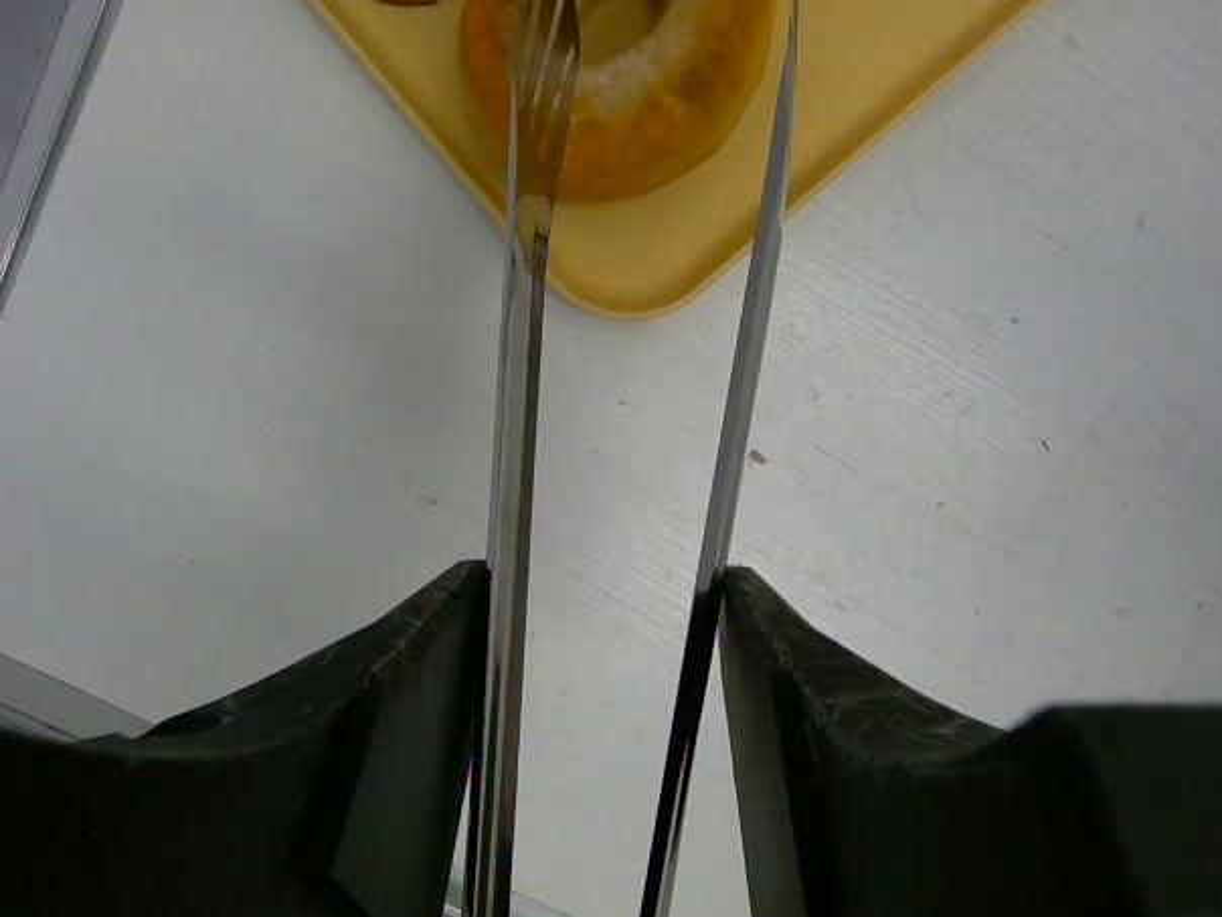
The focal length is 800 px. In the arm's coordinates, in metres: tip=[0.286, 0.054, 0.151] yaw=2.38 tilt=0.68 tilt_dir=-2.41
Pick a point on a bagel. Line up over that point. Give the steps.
Bagel: at (658, 106)
Going straight down, the gripper lands at: (598, 459)
Offset right in the picture ≈ 0.017 m
Offset up in the picture ≈ 0.108 m
Picture right, in the arm's axes = (cos(yaw), sin(yaw)) = (cos(2.38), sin(2.38)) = (-0.724, 0.690)
Picture up, in the arm's axes = (-sin(yaw), cos(yaw)) = (-0.690, -0.724)
Move = offset right · picture right + offset up · picture up = 0.017 · (-0.724, 0.690) + 0.108 · (-0.690, -0.724) = (-0.087, -0.066) m
Goal = tip + move = (0.286, 0.054) + (-0.087, -0.066) = (0.199, -0.012) m
Distance to move = √((-0.087)² + (-0.066)²) = 0.109 m
Lined up already (within 0.02 m)? 0.109 ≥ 0.02, so no
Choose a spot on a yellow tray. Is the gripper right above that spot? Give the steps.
Yellow tray: at (636, 258)
Going straight down, the gripper lands at: (598, 459)
Offset right in the picture ≈ 0.014 m
Offset up in the picture ≈ 0.070 m
Picture right, in the arm's axes = (cos(yaw), sin(yaw)) = (cos(2.38), sin(2.38)) = (-0.724, 0.690)
Picture up, in the arm's axes = (-sin(yaw), cos(yaw)) = (-0.690, -0.724)
Move = offset right · picture right + offset up · picture up = 0.014 · (-0.724, 0.690) + 0.070 · (-0.690, -0.724) = (-0.058, -0.041) m
Goal = tip + move = (0.286, 0.054) + (-0.058, -0.041) = (0.228, 0.013) m
Distance to move = √((-0.058)² + (-0.041)²) = 0.071 m
Lined up (within 0.02 m)? 0.071 ≥ 0.02, so no
